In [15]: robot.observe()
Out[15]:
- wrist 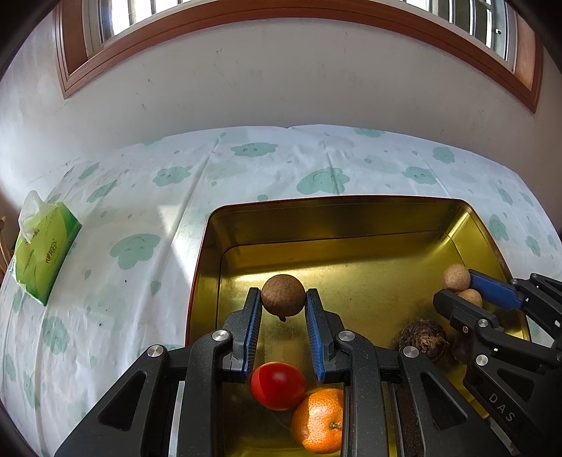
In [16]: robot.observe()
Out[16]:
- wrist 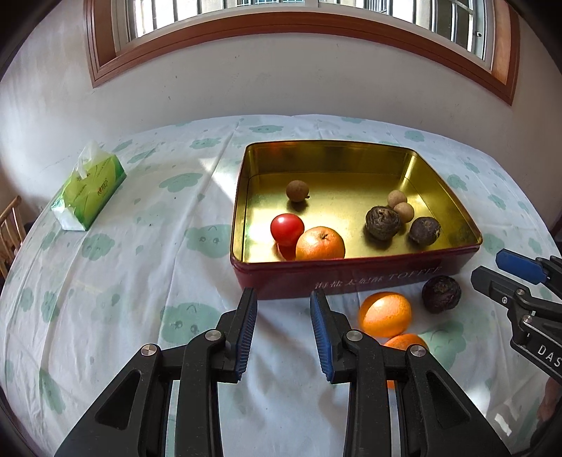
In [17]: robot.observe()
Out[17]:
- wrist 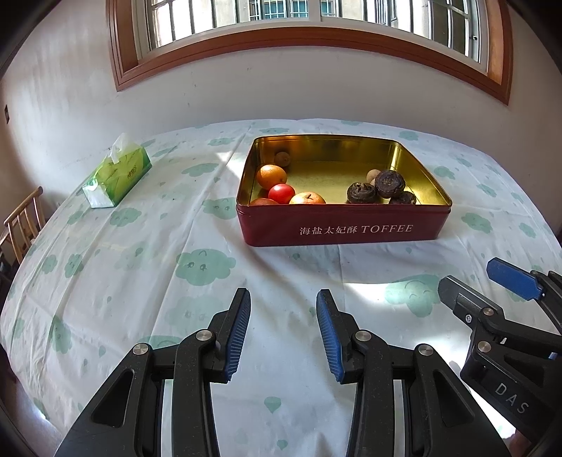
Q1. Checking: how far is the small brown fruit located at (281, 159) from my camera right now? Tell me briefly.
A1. About 33.2 cm.

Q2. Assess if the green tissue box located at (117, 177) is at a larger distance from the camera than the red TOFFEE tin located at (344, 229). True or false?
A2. true

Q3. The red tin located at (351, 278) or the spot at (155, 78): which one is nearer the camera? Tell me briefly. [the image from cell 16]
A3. The nearer one is the red tin located at (351, 278).

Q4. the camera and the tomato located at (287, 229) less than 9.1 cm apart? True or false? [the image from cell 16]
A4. false

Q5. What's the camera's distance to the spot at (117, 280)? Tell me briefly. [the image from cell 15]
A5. It's roughly 16.6 cm from the lens.

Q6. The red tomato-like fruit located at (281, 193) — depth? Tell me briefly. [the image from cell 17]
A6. 24.3 cm.

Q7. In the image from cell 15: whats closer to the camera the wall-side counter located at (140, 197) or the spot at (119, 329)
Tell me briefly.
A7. the spot at (119, 329)

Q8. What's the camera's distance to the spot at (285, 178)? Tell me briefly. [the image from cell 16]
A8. That's 27.9 cm.

